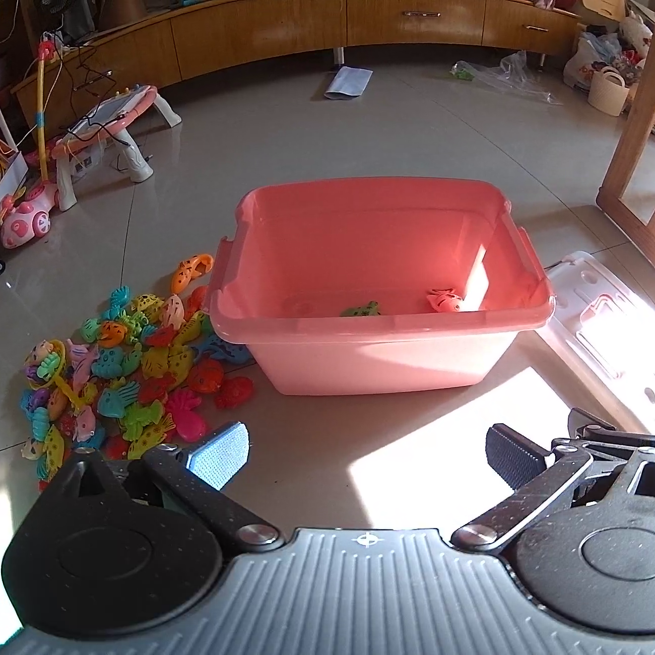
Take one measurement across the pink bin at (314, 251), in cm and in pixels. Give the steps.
Actual span ≈ 22.0 cm
Edge pixels: (375, 178), (385, 392)
Span in the image = √((385 − 375)² + (392 − 178)²) = 214 px
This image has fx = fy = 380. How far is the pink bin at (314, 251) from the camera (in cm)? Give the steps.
Depth = focal length × actual span ÷ span in the image = 380 × 22.0 ÷ 214 = 39.1 cm
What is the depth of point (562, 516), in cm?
6.1
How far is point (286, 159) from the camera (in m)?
0.675
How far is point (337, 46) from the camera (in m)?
0.904
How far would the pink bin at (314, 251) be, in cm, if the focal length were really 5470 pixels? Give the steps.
Depth = focal length × actual span ÷ span in the image = 5470 × 22.0 ÷ 214 = 562.3 cm
